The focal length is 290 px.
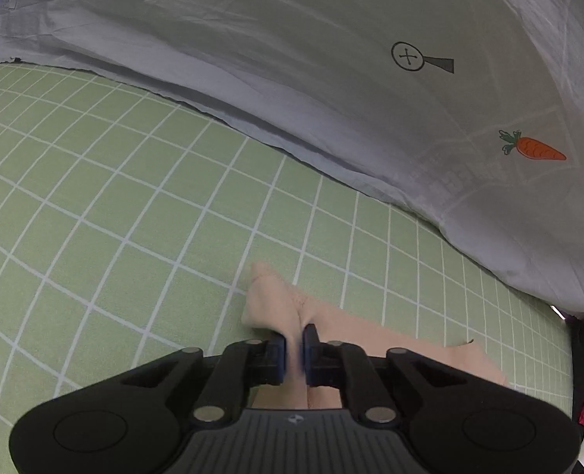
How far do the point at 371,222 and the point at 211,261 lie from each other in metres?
0.146

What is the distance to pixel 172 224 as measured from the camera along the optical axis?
0.178 metres

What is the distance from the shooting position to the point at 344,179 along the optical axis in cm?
25.9

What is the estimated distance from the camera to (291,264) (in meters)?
0.198

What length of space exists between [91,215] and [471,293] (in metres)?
0.352

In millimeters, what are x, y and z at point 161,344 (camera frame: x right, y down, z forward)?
(-71, 57, 140)

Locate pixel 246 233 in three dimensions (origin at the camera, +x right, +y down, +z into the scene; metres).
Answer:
(-0.031, -0.003, 0.197)

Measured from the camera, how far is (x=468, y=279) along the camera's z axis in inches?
10.91

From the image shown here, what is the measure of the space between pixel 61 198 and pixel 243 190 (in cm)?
13.7

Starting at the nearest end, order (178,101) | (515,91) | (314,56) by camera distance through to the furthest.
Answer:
(515,91)
(314,56)
(178,101)

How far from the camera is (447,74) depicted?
17.5cm

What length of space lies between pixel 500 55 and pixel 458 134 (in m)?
0.090

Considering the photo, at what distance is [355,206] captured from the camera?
25.5 cm

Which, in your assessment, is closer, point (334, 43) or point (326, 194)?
point (334, 43)

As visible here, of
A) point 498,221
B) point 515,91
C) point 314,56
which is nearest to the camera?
point 515,91

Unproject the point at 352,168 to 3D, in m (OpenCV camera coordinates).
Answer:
(0.056, -0.065, 0.264)

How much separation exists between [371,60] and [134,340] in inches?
9.97

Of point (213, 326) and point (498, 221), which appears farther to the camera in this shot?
point (498, 221)

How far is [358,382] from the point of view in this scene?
0.071m

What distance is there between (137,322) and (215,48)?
0.766 ft

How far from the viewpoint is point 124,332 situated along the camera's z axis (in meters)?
0.134

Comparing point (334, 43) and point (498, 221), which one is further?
point (498, 221)

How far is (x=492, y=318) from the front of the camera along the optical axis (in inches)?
10.49
